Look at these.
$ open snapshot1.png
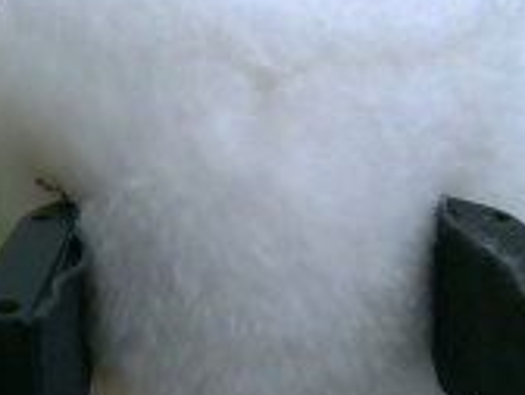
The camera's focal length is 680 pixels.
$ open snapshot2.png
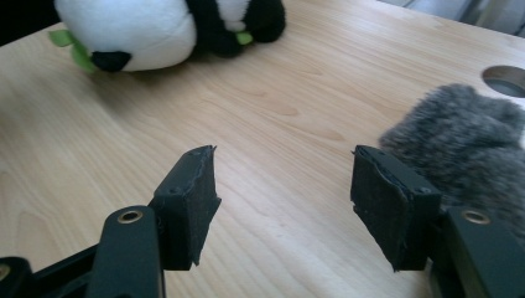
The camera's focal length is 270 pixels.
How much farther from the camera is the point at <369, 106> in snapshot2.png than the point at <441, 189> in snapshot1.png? 15.8 centimeters.
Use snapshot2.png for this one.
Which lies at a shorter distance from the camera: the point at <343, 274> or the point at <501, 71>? The point at <343, 274>.
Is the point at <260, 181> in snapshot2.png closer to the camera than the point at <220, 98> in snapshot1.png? No.
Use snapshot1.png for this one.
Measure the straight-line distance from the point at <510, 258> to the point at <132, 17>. Approximately 6.6 centimeters.
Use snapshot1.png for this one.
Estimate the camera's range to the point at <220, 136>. Approximately 9.0 centimeters.
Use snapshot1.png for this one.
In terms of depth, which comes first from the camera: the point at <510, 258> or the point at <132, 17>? The point at <510, 258>.
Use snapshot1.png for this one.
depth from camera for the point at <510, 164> Approximately 9.8 centimeters.
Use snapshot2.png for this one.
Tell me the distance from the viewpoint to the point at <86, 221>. Approximately 20.3 centimeters.
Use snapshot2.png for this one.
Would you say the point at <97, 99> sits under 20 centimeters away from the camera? No.
